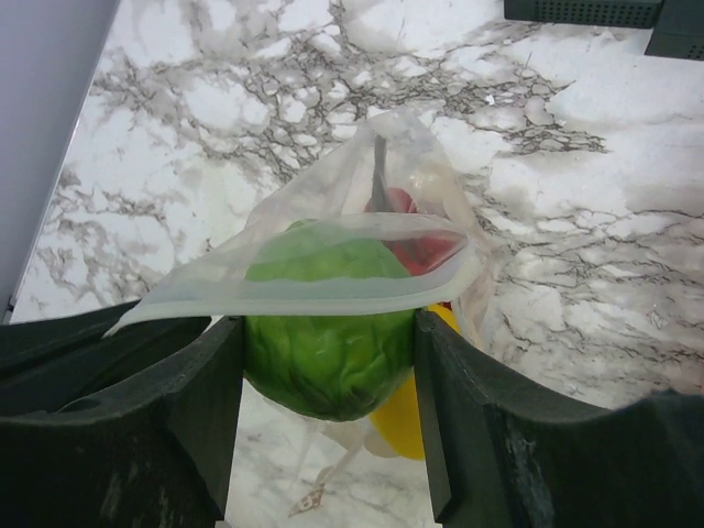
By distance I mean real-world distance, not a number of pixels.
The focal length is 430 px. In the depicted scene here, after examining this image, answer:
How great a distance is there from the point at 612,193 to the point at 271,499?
350mm

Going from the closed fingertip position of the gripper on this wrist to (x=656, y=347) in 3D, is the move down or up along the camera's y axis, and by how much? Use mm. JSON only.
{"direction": "down", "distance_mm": 31}

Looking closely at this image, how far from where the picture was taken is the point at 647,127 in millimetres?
286

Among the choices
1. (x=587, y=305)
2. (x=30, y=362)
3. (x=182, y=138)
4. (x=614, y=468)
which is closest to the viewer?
(x=614, y=468)

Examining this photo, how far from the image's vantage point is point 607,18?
29.5cm

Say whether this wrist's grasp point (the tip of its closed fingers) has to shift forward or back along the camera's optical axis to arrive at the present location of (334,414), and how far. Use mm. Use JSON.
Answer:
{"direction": "back", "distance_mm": 19}

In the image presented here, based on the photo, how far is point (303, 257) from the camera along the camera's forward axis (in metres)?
0.15

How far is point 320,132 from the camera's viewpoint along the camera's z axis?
38.1cm

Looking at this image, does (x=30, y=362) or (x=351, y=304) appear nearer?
(x=30, y=362)

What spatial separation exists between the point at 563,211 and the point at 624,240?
4.2cm

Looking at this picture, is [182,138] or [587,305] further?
[182,138]

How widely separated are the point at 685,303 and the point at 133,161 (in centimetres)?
50.9

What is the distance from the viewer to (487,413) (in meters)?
0.07

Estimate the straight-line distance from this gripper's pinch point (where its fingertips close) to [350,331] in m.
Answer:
0.02

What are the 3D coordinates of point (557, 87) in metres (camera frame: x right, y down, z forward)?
(0.147, -0.131, 0.311)

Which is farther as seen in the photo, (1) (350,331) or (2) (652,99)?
(2) (652,99)

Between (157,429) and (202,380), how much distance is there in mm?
23

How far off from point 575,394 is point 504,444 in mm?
263

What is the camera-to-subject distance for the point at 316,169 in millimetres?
373

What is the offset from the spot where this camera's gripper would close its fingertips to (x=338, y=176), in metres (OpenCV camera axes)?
(-0.009, -0.095, 0.213)

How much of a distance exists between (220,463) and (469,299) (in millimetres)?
235

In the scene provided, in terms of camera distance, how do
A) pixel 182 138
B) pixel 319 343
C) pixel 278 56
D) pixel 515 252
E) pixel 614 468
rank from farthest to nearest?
pixel 182 138 → pixel 278 56 → pixel 515 252 → pixel 319 343 → pixel 614 468

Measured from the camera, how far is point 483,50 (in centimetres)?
33.5

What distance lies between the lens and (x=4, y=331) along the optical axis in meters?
0.10

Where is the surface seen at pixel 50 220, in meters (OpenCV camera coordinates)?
(-0.363, -0.055, 0.507)

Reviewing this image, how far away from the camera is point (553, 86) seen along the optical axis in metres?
0.31

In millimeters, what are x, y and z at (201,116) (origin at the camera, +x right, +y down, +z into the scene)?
(-156, -154, 437)
